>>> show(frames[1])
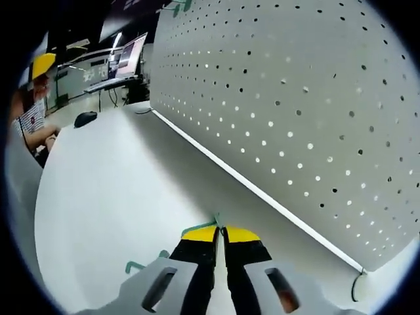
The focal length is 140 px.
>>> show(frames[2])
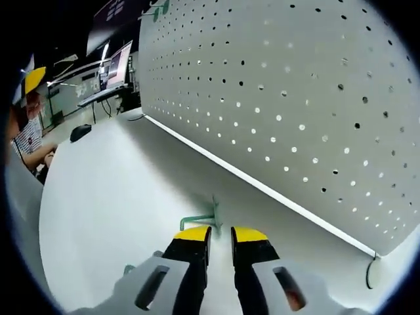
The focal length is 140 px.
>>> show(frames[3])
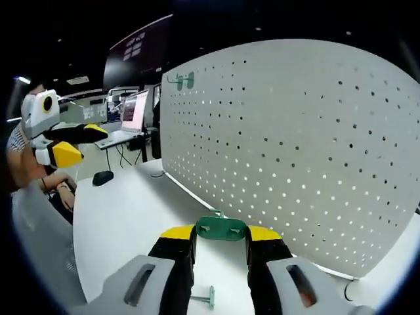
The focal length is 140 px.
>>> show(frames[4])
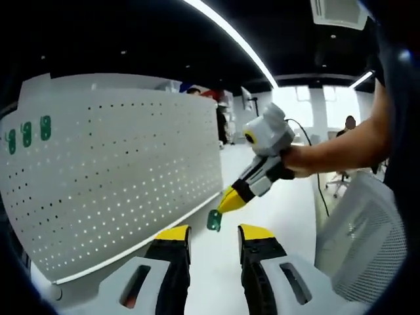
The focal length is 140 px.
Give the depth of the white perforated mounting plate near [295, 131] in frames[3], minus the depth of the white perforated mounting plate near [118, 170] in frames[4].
-7.3 centimeters.
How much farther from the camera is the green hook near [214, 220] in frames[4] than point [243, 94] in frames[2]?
8.2 centimeters.
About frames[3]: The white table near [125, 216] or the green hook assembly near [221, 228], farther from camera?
The white table.
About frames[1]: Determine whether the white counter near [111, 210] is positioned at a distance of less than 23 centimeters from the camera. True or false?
True.
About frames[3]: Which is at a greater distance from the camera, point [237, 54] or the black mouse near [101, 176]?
The black mouse near [101, 176].
